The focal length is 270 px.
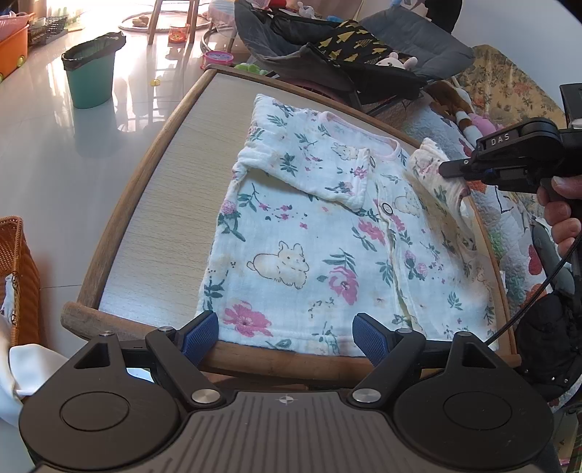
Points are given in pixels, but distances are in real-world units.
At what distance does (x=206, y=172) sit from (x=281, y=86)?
0.778 feet

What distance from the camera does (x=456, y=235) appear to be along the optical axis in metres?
0.31

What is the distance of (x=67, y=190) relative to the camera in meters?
0.62

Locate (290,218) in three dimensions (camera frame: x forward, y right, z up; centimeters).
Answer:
(23.0, 0.1, 2.6)

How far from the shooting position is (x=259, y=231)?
21.3 centimetres

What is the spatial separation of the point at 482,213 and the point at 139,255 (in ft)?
3.26

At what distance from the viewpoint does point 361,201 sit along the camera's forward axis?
0.864 ft

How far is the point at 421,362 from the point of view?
0.274ft

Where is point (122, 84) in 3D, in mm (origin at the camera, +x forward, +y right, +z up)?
(951, -830, 810)

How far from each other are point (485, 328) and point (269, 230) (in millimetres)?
285

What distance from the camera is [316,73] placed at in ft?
1.96

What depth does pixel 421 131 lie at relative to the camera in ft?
3.01

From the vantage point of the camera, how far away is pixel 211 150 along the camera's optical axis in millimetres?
248

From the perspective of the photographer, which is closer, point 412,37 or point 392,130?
point 392,130

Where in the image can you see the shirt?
(327,236)

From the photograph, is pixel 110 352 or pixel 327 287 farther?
pixel 327 287

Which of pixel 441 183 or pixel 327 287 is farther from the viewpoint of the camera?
pixel 441 183

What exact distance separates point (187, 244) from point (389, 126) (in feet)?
1.34
